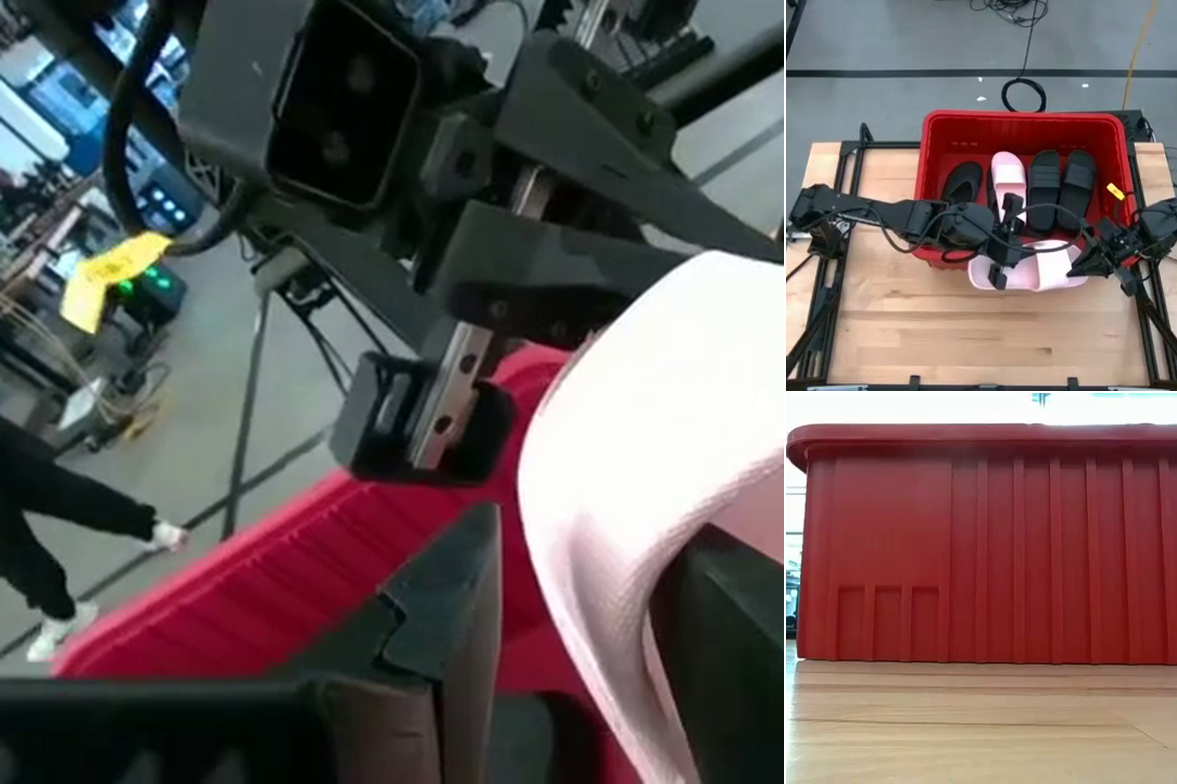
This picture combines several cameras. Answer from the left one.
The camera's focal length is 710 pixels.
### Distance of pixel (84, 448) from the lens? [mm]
4135mm.

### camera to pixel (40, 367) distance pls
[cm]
433.8cm.

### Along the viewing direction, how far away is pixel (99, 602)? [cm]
292.7cm.

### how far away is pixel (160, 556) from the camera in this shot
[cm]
285.5cm.

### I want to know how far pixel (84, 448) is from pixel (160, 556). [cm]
153.6cm.

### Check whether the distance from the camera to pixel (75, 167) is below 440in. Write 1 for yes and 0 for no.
1

